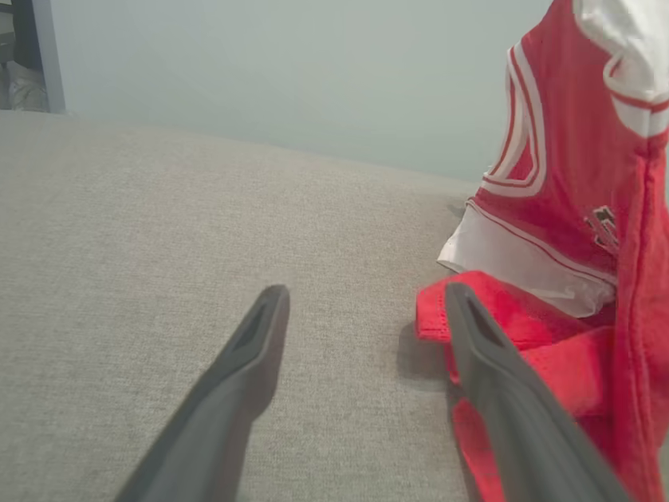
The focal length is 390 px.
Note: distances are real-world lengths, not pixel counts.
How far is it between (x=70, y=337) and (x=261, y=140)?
0.60 metres

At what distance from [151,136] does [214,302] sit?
9.55 inches

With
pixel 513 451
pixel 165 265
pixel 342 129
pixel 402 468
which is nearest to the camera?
pixel 513 451

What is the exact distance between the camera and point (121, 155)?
0.35 meters

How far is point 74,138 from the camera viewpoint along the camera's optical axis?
1.180 feet

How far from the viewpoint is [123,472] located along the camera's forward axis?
154 mm

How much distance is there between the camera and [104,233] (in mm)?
257

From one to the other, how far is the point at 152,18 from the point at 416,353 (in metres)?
0.67

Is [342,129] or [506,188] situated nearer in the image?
[506,188]

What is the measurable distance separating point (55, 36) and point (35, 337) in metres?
0.66

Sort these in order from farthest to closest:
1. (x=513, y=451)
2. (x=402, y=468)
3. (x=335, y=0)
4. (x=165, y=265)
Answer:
(x=335, y=0) > (x=165, y=265) > (x=402, y=468) > (x=513, y=451)

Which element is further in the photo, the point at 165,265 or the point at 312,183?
the point at 312,183

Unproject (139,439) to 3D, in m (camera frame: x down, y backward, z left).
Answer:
(0.078, -0.164, 0.081)

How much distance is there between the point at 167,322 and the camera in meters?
0.21

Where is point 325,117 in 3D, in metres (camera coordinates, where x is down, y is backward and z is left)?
(-0.240, -0.715, 0.015)

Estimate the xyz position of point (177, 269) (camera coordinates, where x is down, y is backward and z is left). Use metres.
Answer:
(0.011, -0.241, 0.093)

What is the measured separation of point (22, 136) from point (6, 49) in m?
1.40

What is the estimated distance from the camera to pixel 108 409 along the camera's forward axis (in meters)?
0.17

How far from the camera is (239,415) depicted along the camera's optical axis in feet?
0.24

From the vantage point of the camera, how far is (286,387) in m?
0.19

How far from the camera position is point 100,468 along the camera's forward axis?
0.504 feet

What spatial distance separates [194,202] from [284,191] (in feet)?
0.25

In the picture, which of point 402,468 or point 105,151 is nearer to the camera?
point 402,468
